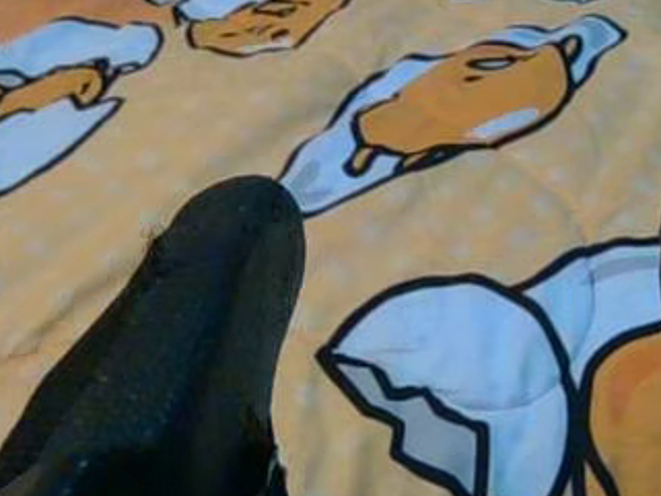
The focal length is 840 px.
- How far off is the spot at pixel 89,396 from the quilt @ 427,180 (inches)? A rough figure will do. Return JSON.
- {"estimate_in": 14}
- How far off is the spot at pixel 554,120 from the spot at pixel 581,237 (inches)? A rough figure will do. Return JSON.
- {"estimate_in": 4}
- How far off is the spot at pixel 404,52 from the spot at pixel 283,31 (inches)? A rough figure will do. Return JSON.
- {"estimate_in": 4}
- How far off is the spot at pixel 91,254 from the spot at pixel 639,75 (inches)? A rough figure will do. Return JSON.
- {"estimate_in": 13}
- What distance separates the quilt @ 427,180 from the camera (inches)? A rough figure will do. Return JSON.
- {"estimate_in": 17}
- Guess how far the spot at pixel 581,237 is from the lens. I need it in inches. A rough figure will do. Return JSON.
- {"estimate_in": 15}
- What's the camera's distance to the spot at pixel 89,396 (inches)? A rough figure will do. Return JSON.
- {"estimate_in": 3}
